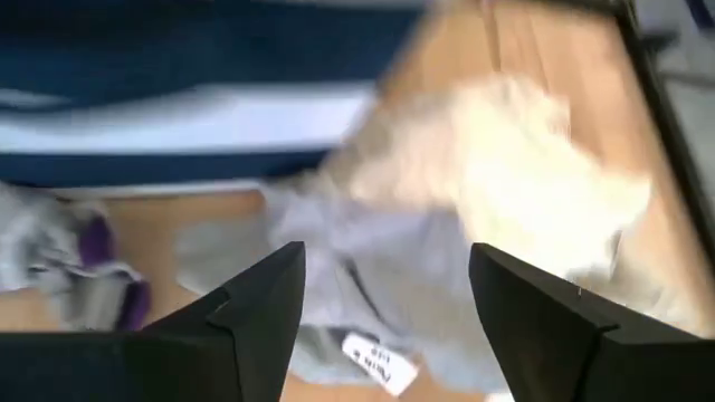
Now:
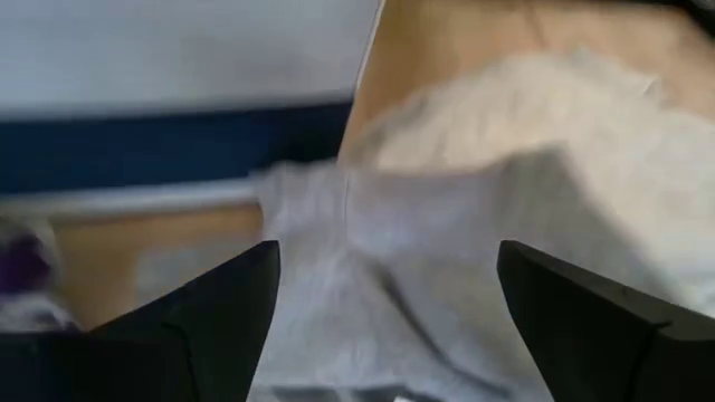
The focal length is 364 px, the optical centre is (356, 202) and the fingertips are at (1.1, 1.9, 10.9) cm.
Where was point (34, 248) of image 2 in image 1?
[103, 225]
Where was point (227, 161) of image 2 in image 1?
[237, 171]
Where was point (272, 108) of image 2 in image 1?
[276, 148]
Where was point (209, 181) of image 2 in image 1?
[222, 179]
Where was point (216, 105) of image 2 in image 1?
[238, 147]
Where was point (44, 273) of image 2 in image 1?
[113, 243]
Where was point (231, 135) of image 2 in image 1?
[244, 159]
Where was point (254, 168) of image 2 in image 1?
[258, 176]
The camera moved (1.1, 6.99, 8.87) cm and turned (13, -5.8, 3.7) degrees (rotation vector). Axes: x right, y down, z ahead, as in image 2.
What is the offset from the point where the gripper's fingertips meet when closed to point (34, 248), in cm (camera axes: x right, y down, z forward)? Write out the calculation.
Same point in image 1: (103, 225)
Lens distortion: small
Without the rotation = (103, 225) rotated by (-13, 5.8, -3.7) degrees = (149, 322)
Shift in x = 149 - 34 = 115 px
Pixels from centre = 149 - 356 = -207 px
Depth = (focal length * move right - pixels from centre * move ahead) / shift = (364 * 1.1 - (-207) * 8.87) / 115 = (400.4 - (-1836.09)) / 115 = 2236.49 / 115 = 19.4 cm
Right of the camera: about -17.4 cm
Down from the camera: about 2.5 cm
From the fingertips = (right, down, depth) - fingertips = (-17.4, 2.5, 19.4) - (1.1, 1.9, 10.9) = (-18.5, 0.6, 8.5) cm
Would closing now pinch that exact spot? no
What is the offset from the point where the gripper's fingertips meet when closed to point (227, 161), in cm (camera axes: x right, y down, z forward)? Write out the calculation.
Same point in image 1: (237, 171)
Lens distortion: small
Without the rotation = (237, 171) rotated by (-13, 5.8, -3.7) degrees = (277, 260)
Shift in y = 260 - 161 = 99 px
Pixels from centre = 260 - 202 = 58 px
Depth = (focal length * move down - pixels from centre * move ahead) / shift = (364 * 6.99 - 58 * 8.87) / 99 = (2544.36 - 514.46) / 99 = 2029.9 / 99 = 20.5 cm
Right of the camera = (x - centre x) * depth / focal length = (227 - 356) * 20.5 / 364 = -7.3 cm
Down from the camera = (y - centre y) * depth / focal length = (161 - 202) * 20.5 / 364 = -2.3 cm
From the fingertips = (right, down, depth) - fingertips = (-7.3, -2.3, 20.5) - (1.1, 1.9, 10.9) = (-8.4, -4.2, 9.6) cm
Would closing now pinch that exact spot? no
